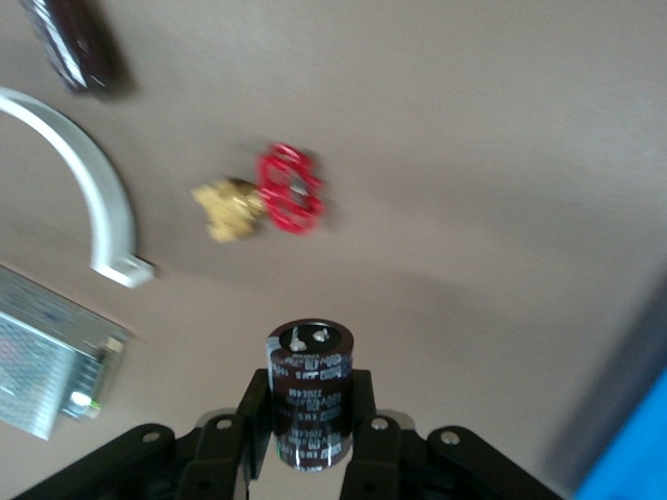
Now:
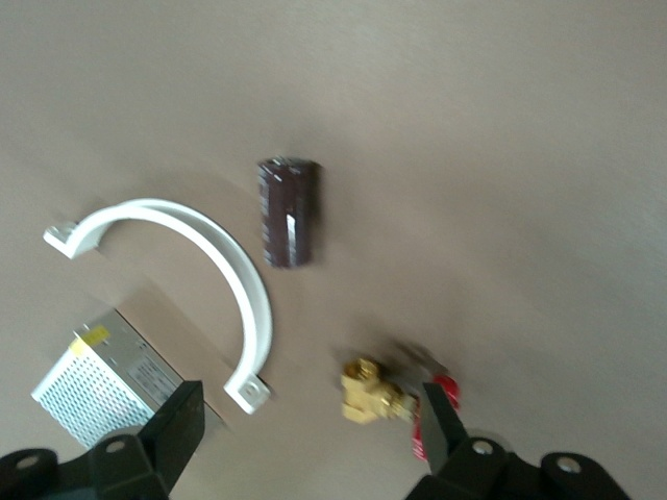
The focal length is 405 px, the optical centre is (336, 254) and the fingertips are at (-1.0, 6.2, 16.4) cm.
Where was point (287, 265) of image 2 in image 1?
[93, 90]
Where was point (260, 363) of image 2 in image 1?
[129, 237]
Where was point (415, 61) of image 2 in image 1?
out of view
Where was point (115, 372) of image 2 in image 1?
out of view
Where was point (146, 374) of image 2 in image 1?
[20, 299]
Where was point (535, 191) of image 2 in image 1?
out of view
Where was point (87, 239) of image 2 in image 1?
out of view
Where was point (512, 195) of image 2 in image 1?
out of view
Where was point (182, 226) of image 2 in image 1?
out of view
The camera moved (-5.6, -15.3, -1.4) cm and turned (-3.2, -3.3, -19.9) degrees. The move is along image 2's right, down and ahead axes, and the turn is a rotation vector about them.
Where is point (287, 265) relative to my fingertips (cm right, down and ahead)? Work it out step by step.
Match in image 1: (93, 90)
Lens distortion: small
Corrected for the turn = (93, 90) rotated by (3.2, 3.3, 19.9) degrees = (190, -1)
Disparity in y = -1 − 265 = -266 px
Pixels from centre = -1 − 254 = -255 px
Depth = (focal length × move down − pixels from centre × move ahead) ÷ disparity = (405 × (-15.3) − (-255) × (-1.4)) ÷ (-266) = (-6196.5 − 357) ÷ (-266) = -6553.5 ÷ (-266) = 24.6 cm
Right of the camera = (x − centre x) × depth ÷ focal length = (287 − 336) × 24.6 ÷ 405 = -3.0 cm
Down from the camera = (y − centre y) × depth ÷ focal length = (265 − 254) × 24.6 ÷ 405 = 0.7 cm
Offset = (right, down, depth) − fingertips = (-3.0, 0.7, 24.6) − (-1.0, 6.2, 16.4) = (-2.0, -5.5, 8.2) cm
If I closed now, would that point be between the fingertips? no
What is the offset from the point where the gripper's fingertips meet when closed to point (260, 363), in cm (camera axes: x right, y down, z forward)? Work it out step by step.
Match in image 1: (129, 237)
Lens distortion: small
Corrected for the turn = (129, 237) rotated by (3.2, 3.3, 19.9) degrees = (177, 151)
Disparity in y = 151 − 363 = -212 px
Pixels from centre = 151 − 254 = -103 px
Depth = (focal length × move down − pixels from centre × move ahead) ÷ disparity = (405 × (-15.3) − (-103) × (-1.4)) ÷ (-212) = (-6196.5 − 144.2) ÷ (-212) = -6340.7 ÷ (-212) = 29.9 cm
Right of the camera = (x − centre x) × depth ÷ focal length = (260 − 336) × 29.9 ÷ 405 = -5.6 cm
Down from the camera = (y − centre y) × depth ÷ focal length = (363 − 254) × 29.9 ÷ 405 = 8.0 cm
Offset = (right, down, depth) − fingertips = (-5.6, 8.0, 29.9) − (-1.0, 6.2, 16.4) = (-4.6, 1.8, 13.5) cm
If I closed now, would that point be between the fingertips? no
